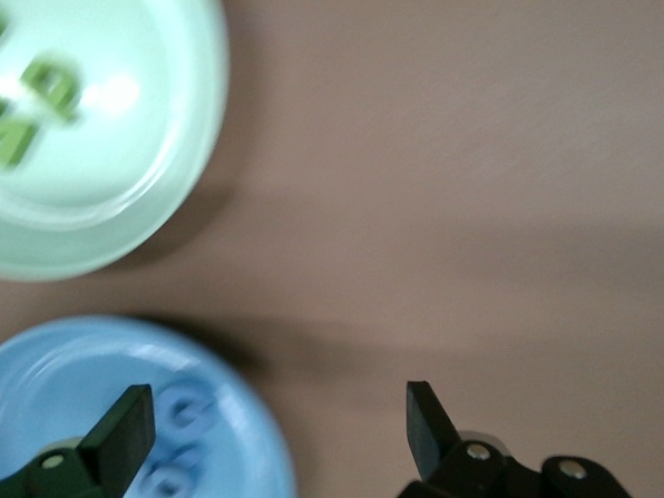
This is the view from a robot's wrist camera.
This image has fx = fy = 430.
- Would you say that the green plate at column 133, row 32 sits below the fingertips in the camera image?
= No
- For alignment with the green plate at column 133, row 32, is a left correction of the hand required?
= Yes
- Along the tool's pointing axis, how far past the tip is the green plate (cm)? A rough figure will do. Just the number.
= 7
